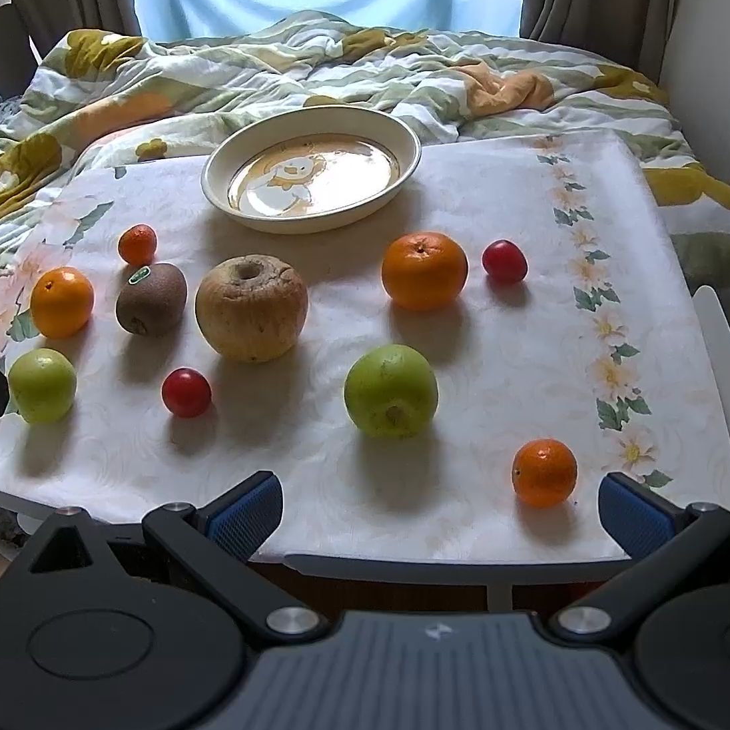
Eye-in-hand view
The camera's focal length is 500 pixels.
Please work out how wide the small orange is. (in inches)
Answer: 1.4 inches
